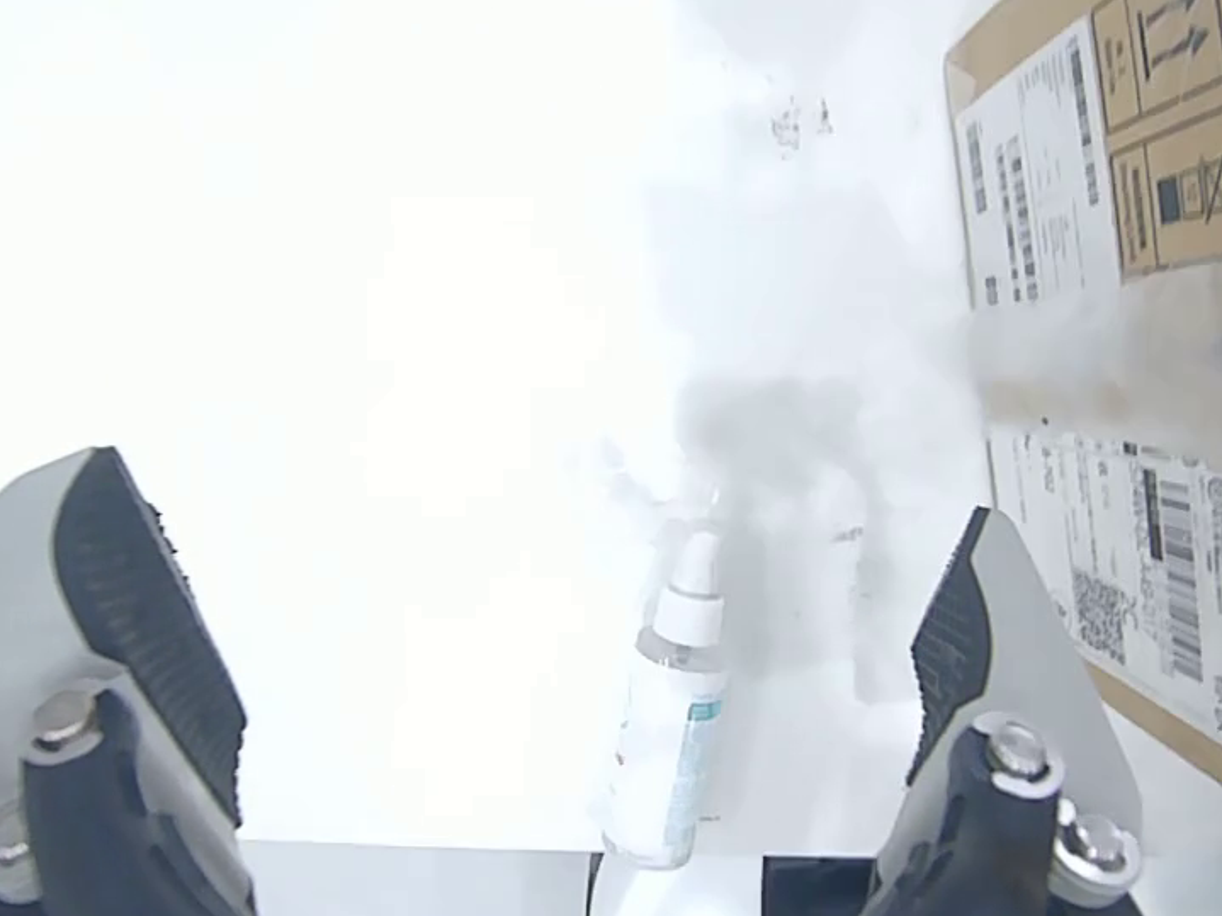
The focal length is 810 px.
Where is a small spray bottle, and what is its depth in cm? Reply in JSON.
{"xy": [668, 743], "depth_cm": 32.0}
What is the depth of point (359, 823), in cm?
37.5
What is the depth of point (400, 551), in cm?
35.4
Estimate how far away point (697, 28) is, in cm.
31.2
